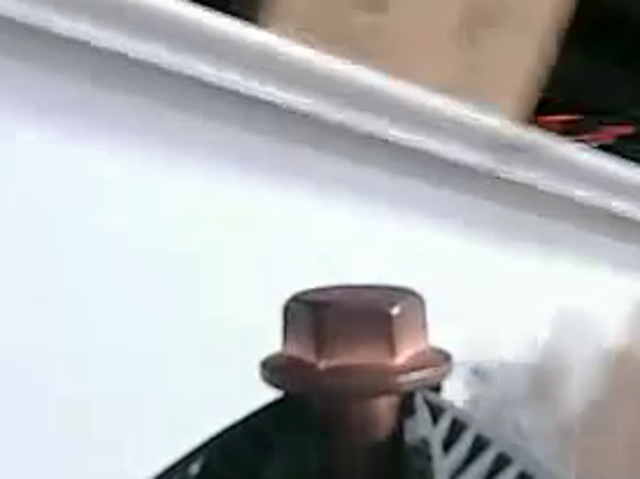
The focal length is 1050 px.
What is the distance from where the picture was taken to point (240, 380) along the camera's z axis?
0.563 metres

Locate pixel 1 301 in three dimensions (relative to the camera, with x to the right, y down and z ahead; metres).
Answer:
(-0.143, 0.028, 0.484)

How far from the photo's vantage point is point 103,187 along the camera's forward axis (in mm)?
497

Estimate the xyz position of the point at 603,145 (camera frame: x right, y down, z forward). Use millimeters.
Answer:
(210, -70, 764)

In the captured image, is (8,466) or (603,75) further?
(603,75)

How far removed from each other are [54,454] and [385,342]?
0.424m

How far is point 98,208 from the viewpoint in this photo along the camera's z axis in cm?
49.8

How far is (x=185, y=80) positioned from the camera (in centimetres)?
50.8

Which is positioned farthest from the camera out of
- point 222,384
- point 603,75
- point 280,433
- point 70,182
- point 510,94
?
point 603,75

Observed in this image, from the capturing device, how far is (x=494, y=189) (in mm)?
630

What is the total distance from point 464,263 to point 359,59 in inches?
5.53

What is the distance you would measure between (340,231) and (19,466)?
0.201 metres

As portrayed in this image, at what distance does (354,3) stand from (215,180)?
13.0 cm

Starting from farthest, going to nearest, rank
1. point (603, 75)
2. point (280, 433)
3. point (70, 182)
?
point (603, 75) → point (70, 182) → point (280, 433)

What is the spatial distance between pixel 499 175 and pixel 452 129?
54 mm

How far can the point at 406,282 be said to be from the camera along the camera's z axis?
609mm

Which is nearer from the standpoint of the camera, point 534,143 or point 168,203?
point 168,203

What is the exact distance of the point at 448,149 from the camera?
58.6 centimetres

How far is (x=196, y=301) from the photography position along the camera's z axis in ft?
1.763

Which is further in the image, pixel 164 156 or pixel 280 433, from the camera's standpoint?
pixel 164 156

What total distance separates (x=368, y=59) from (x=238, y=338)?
0.171m

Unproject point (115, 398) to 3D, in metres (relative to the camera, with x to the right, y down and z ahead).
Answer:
(-0.101, 0.079, 0.525)

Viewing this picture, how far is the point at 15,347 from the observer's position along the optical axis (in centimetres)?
49.2
